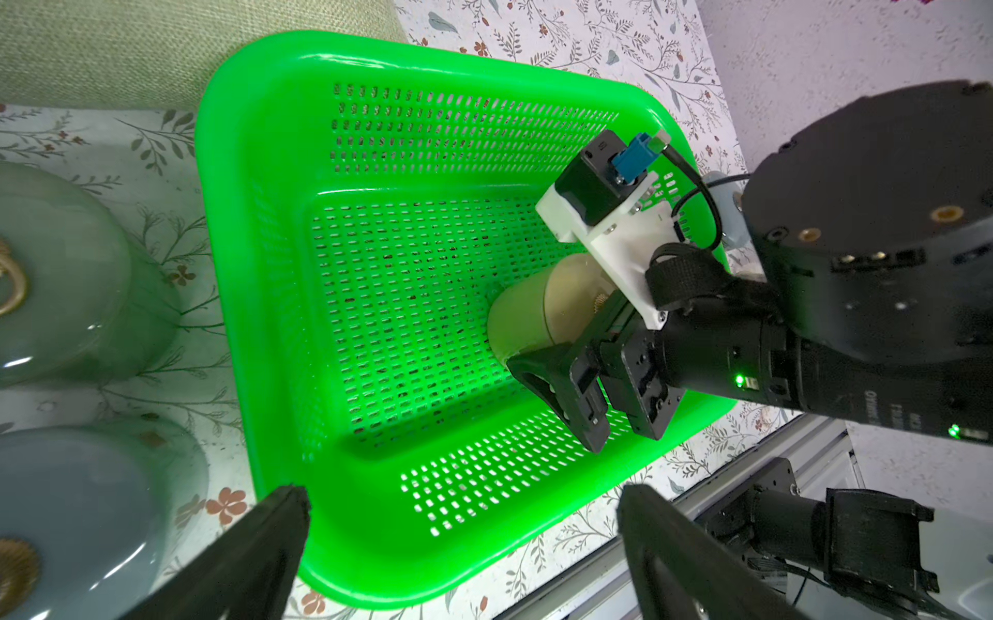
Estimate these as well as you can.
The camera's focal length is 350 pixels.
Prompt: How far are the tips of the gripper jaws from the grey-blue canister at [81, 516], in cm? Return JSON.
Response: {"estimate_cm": 14.3}

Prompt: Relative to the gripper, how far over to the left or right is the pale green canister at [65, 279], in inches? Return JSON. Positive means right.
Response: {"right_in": -6.0}

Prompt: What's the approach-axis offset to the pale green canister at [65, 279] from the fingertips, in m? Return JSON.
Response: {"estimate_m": 0.056}

